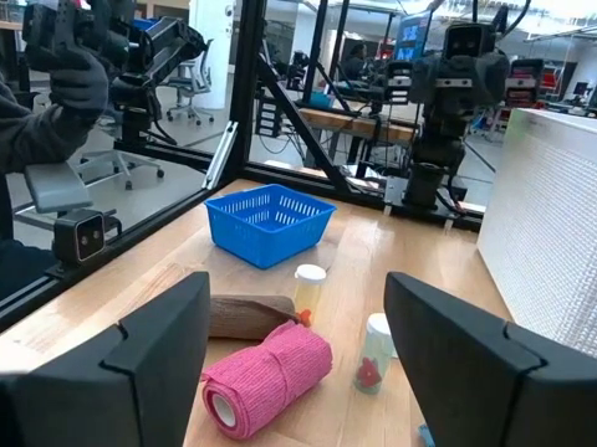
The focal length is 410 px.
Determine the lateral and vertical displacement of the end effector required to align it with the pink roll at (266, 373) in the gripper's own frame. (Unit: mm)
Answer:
Left by 10 millimeters, down by 128 millimeters.
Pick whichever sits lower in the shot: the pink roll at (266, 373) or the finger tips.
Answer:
The pink roll at (266, 373).
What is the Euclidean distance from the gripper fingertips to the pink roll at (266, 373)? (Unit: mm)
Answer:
172 millimeters.
